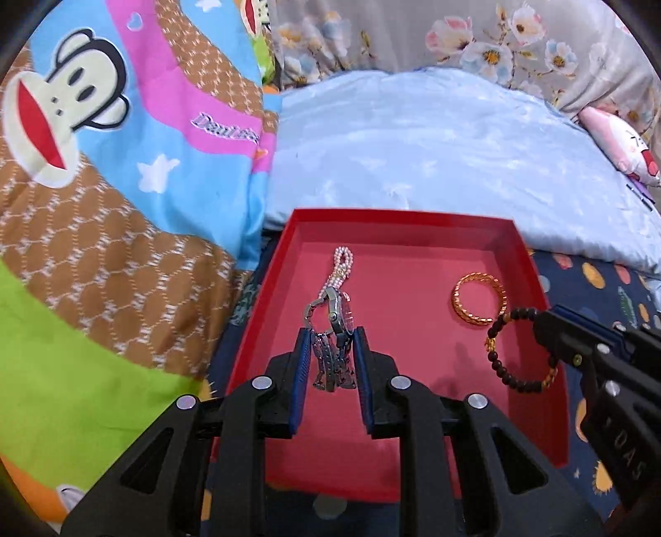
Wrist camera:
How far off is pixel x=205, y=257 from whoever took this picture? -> Approx. 8.9 inches.
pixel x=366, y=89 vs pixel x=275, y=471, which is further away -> Pixel x=366, y=89.
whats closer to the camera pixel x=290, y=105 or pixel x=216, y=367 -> Pixel x=216, y=367.
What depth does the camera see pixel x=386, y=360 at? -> Approx. 3.6 inches.
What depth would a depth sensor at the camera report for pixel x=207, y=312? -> Approx. 8.7 inches.
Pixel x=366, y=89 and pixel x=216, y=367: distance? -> Approx. 30.0 inches.
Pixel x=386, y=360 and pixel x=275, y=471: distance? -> Approx. 5.6 inches.
